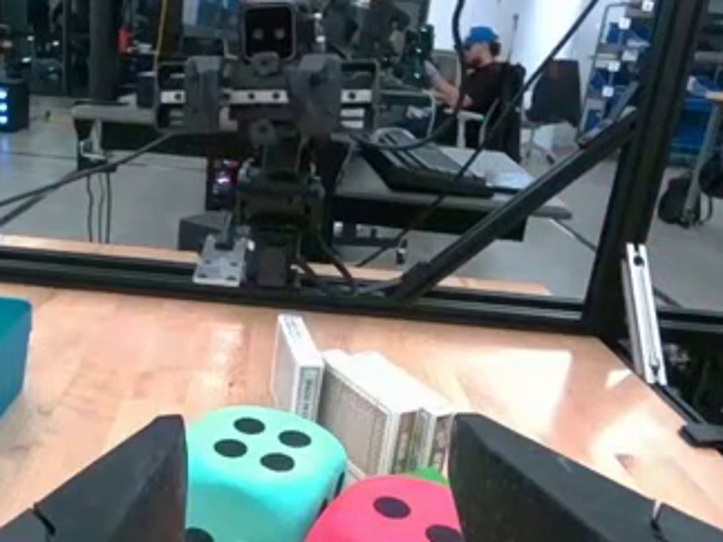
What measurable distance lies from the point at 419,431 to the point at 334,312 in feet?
1.174

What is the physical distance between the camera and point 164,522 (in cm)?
8.2

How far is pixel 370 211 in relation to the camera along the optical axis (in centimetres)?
114.2

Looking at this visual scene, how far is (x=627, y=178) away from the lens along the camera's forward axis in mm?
774

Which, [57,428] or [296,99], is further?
[296,99]

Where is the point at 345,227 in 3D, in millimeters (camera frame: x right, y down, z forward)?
(-29, -67, 1152)

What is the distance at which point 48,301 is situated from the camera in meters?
0.711

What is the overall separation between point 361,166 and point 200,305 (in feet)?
1.950

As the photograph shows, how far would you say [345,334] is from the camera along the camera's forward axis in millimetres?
735

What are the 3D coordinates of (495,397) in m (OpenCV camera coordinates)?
(0.113, 0.110, 0.645)

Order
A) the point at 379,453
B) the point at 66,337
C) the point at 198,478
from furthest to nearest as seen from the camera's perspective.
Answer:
the point at 66,337
the point at 379,453
the point at 198,478

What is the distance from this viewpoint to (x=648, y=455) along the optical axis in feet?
1.908

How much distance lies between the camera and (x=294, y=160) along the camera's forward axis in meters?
0.721

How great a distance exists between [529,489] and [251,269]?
72.4cm

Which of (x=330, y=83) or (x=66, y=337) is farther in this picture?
(x=66, y=337)

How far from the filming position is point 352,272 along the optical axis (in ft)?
2.851

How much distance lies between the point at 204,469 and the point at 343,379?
0.152m

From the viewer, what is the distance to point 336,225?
114.3 cm

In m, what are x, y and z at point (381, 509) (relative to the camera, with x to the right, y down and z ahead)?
(0.008, 0.108, 0.329)

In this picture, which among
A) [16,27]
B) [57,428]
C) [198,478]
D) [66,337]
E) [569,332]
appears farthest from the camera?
[16,27]

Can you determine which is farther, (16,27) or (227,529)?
(16,27)

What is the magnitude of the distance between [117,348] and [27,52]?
4.806 m
